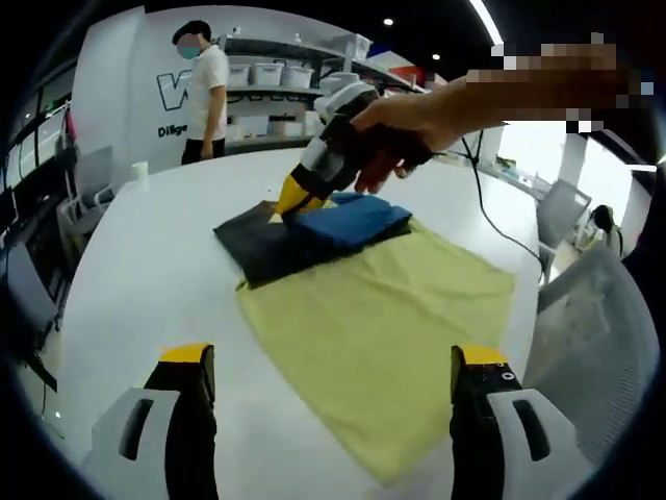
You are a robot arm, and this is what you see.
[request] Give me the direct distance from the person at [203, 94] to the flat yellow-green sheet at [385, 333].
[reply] About 68.4in.
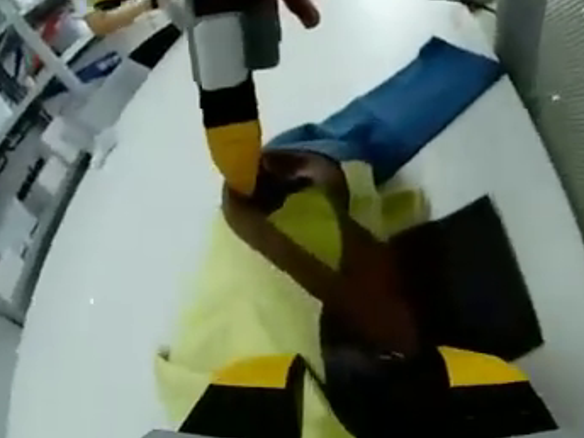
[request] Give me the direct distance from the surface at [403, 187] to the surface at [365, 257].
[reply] About 2.8in.
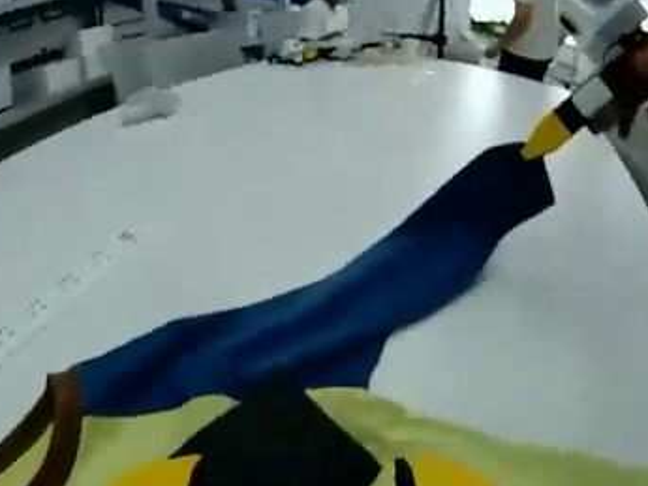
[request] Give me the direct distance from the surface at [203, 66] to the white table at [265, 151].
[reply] About 35.6in.
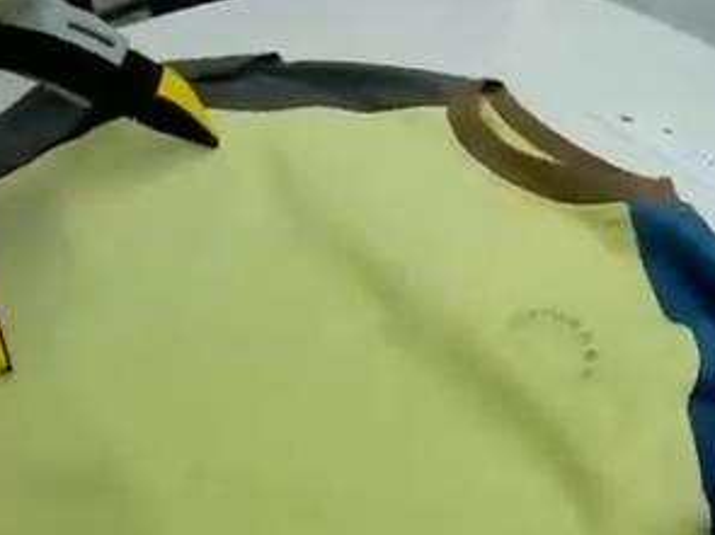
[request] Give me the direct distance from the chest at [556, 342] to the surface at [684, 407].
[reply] About 2.0in.
